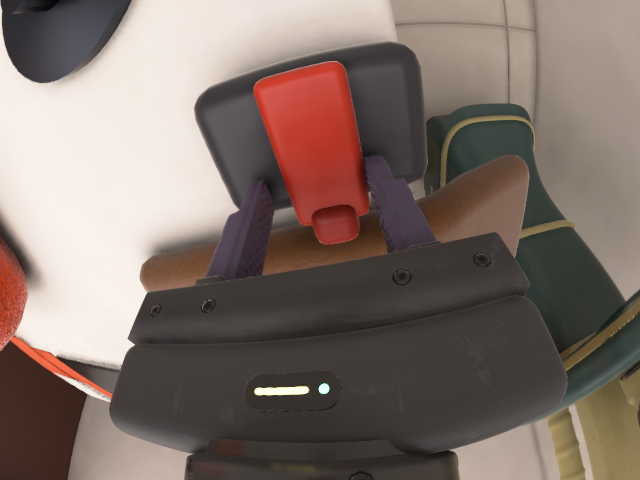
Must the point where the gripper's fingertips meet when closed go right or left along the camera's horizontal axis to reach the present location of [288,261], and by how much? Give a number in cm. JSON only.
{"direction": "left", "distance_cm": 2.3}

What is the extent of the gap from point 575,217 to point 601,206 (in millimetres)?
155

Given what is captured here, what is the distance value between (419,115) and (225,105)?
0.102 meters

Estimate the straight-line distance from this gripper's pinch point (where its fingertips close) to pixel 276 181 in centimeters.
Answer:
2.4

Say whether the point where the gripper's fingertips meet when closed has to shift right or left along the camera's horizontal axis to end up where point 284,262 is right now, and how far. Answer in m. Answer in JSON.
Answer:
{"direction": "left", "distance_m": 0.026}

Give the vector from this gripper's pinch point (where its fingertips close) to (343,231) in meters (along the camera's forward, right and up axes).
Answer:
(0.007, 0.015, -0.027)

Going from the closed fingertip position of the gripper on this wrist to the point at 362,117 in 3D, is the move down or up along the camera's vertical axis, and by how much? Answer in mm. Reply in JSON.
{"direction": "up", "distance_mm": 30}

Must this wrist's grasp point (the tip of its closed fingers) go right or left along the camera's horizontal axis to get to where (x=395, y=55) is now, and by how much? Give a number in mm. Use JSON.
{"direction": "right", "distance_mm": 38}

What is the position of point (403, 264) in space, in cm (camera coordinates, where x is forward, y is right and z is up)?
(6.2, 2.0, -0.6)

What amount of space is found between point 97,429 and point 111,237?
2.634m

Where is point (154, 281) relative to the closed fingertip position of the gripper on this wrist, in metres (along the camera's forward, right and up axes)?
(0.079, -0.161, -0.073)

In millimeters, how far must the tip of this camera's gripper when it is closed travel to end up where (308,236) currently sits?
67

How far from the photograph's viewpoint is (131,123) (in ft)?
0.545

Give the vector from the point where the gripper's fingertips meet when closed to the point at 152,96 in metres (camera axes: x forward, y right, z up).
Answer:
(0.006, -0.124, 0.075)

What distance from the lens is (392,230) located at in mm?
91

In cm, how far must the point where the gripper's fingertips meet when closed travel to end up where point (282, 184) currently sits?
2.0

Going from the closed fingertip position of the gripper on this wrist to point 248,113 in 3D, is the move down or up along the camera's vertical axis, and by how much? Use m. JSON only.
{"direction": "up", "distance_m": 0.032}

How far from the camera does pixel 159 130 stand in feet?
0.570

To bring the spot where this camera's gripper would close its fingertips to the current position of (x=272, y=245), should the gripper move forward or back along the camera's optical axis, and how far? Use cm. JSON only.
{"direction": "forward", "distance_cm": 6.3}

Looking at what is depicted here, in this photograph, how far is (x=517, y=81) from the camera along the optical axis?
0.714 meters
